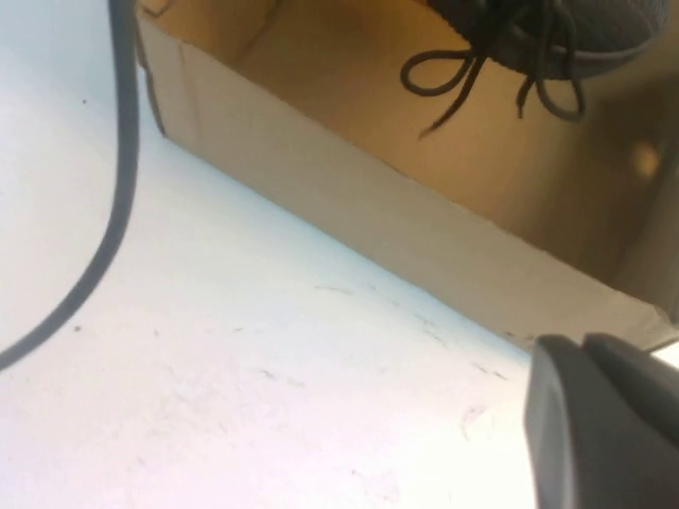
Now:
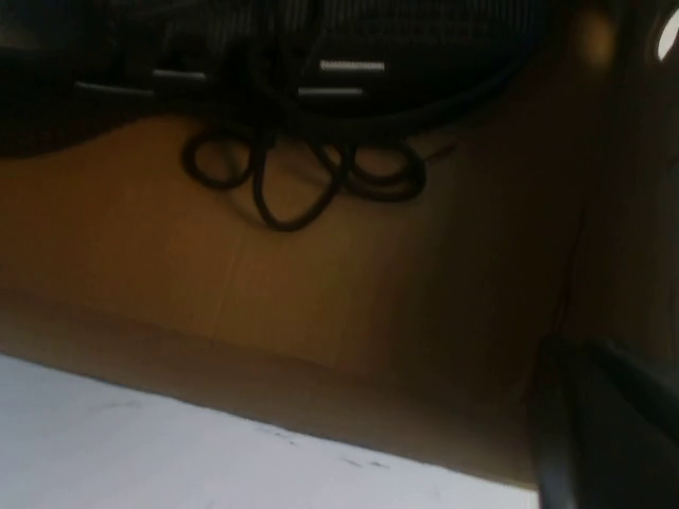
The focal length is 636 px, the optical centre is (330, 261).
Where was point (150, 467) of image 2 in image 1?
[341, 335]
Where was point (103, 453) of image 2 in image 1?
[312, 318]
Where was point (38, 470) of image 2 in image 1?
[265, 317]
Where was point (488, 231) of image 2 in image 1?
[589, 250]
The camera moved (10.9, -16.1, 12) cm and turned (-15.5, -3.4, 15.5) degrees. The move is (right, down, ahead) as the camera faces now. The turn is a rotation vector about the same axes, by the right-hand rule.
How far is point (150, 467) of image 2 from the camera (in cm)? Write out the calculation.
In image 1: (341, 335)
Lens distortion: small
Without the rotation = (341, 335) rotated by (15.5, 3.4, -15.5) degrees = (375, 153)
Disparity in y = 153 − 467 = -314 px
Pixels from centre = 153 − 261 = -108 px
Depth = (focal length × move down − pixels from centre × move ahead) / disparity = (636 × (-16.1) − (-108) × 12) / (-314) = (-10239.6 − (-1296)) / (-314) = -8943.6 / (-314) = 28.5 cm
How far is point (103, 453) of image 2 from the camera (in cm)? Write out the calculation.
In image 1: (312, 318)
Lens distortion: small
Without the rotation = (312, 318) rotated by (15.5, 3.4, -15.5) degrees = (342, 144)
Disparity in y = 144 − 453 = -309 px
Pixels from centre = 144 − 261 = -117 px
Depth = (focal length × move down − pixels from centre × move ahead) / disparity = (636 × (-16.1) − (-117) × 12) / (-309) = (-10239.6 − (-1404)) / (-309) = -8835.6 / (-309) = 28.6 cm
